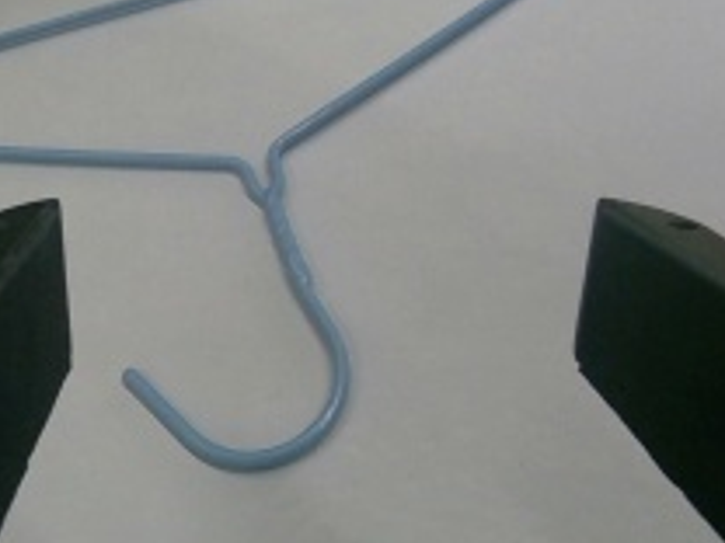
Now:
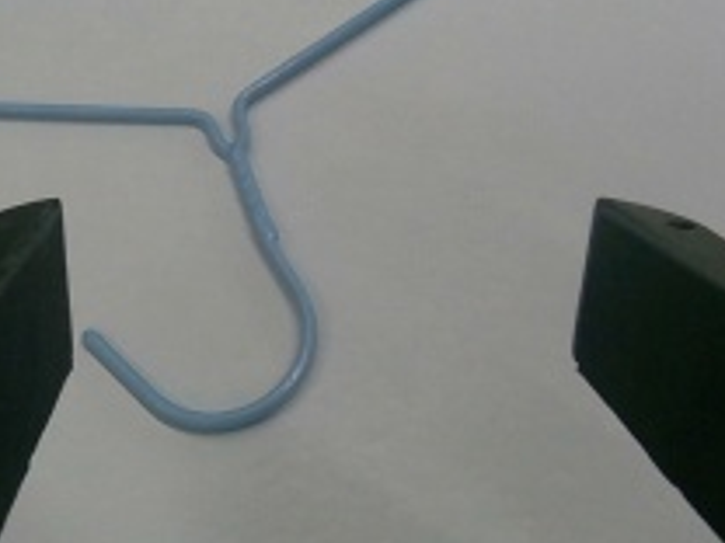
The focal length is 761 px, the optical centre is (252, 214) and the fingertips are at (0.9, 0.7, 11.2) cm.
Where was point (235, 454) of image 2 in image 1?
[270, 492]
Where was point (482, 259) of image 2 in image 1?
[510, 303]
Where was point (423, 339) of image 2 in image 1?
[453, 381]
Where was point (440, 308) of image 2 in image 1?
[470, 351]
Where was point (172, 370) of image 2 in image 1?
[209, 410]
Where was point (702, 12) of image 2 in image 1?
out of view
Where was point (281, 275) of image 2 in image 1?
[315, 318]
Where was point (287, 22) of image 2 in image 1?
[320, 72]
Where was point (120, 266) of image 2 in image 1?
[159, 308]
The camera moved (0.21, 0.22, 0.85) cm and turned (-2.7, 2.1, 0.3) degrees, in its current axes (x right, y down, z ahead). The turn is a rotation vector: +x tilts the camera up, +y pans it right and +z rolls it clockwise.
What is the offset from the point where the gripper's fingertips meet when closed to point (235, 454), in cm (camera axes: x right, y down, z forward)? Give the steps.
Match in image 1: (270, 492)
Lens distortion: small
With the camera's turn undone = (270, 492) rotated by (2.7, -2.1, -0.3) degrees = (243, 452)
Parallax in x = 243 - 235 = 8 px, too small to triangulate
Depth by eye ≈ 17.9 cm
Right of the camera = (x - centre x) × depth / focal length = (235 - 252) × 17.9 / 761 = -0.4 cm
Down from the camera = (y - centre y) × depth / focal length = (454 - 214) × 17.9 / 761 = 5.6 cm
Offset = (right, down, depth) - fingertips = (-0.4, 5.6, 17.9) - (0.9, 0.7, 11.2) = (-1.3, 4.9, 6.7) cm
Between the fingers? no
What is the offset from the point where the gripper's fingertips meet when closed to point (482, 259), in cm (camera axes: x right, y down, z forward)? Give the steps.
Match in image 1: (510, 303)
Lens distortion: small
With the camera's turn undone = (510, 303) rotated by (2.7, -2.1, -0.3) degrees = (479, 265)
Parallax in y = 265 - 259 = 6 px, too small to triangulate
Depth by eye ≈ 19.9 cm
Right of the camera = (x - centre x) × depth / focal length = (482 - 252) × 19.9 / 761 = 6.0 cm
Down from the camera = (y - centre y) × depth / focal length = (259 - 214) × 19.9 / 761 = 1.2 cm
Offset = (right, down, depth) - fingertips = (6.0, 1.2, 19.9) - (0.9, 0.7, 11.2) = (5.1, 0.5, 8.7) cm
Between the fingers? no
